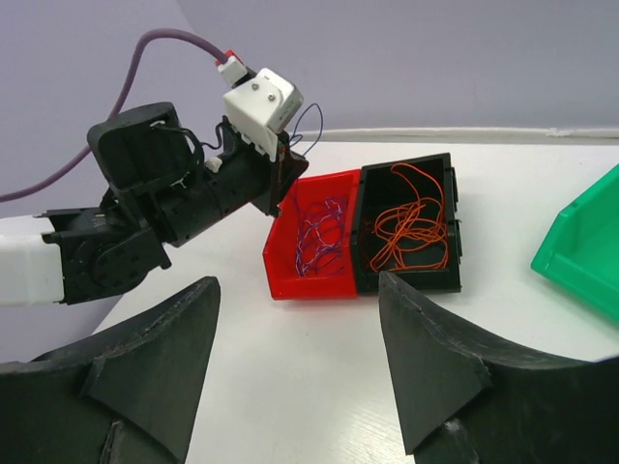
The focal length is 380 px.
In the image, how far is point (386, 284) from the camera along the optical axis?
13.6cm

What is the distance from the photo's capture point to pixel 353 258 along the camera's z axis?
1.499 ft

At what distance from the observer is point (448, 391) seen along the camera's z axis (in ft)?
0.25

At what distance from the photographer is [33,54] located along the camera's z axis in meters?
0.56

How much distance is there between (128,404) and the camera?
0.08 meters

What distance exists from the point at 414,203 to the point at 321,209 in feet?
0.46

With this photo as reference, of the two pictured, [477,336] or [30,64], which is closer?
[477,336]

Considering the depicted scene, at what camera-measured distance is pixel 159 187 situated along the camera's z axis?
12.36 inches

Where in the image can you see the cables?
(411, 227)

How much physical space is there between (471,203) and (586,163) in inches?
5.92

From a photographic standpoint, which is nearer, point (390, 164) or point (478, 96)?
point (390, 164)

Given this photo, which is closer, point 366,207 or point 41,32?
point 366,207

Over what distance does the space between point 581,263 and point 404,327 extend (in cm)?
40.0

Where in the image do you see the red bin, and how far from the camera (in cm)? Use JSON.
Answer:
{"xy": [309, 285], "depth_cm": 48.8}

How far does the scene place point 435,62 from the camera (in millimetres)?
575

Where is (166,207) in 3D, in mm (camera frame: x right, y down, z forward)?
(-122, -23, 322)

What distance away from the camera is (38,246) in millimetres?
265

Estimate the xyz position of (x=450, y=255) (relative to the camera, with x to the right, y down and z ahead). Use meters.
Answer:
(0.151, 0.023, 0.414)

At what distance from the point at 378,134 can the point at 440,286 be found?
1.286ft
